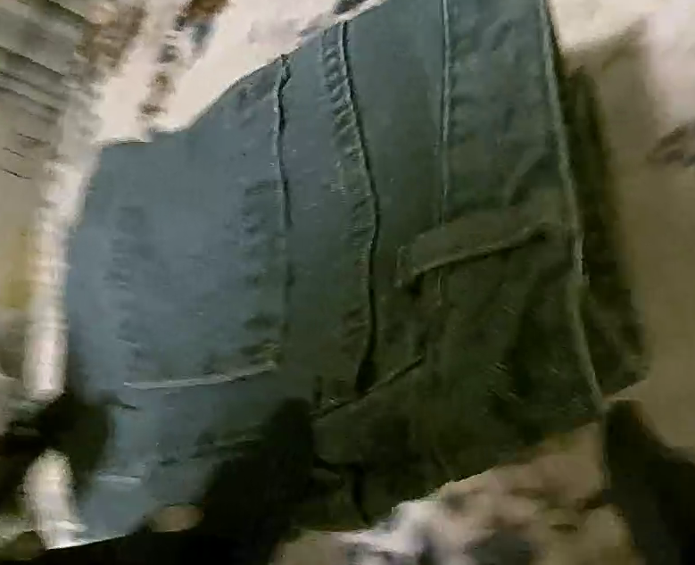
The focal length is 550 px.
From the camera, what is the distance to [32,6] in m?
1.287

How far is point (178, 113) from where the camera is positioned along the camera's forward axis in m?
0.484

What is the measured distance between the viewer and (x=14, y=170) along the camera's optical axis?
71.04 inches

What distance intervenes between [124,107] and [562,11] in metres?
0.520

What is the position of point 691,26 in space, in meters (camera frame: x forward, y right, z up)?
(0.200, 0.157, 0.123)

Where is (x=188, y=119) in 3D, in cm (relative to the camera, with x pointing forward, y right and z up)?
(46.8, -14.8, 14.4)

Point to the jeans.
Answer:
(353,233)

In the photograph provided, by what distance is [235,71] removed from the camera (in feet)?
1.418

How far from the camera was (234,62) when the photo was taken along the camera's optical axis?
439 mm

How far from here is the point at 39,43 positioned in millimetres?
1388

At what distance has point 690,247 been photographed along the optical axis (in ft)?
0.628

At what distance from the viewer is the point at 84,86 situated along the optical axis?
0.759 meters
